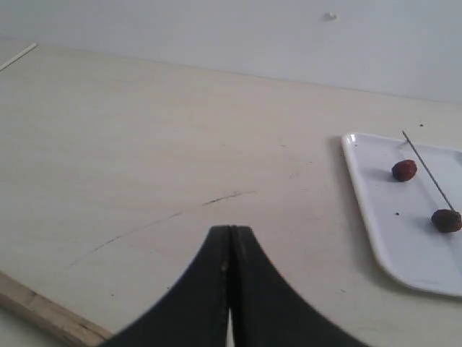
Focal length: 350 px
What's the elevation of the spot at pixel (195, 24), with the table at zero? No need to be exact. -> 8 centimetres
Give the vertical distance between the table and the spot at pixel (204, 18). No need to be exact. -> 9 centimetres
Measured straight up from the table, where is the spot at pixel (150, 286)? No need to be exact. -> 0 centimetres
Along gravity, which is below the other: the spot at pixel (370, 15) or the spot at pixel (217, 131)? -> The spot at pixel (217, 131)
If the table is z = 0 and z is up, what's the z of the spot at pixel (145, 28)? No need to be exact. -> 6 centimetres
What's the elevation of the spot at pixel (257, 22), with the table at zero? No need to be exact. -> 10 centimetres
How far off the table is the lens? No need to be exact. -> 27 centimetres
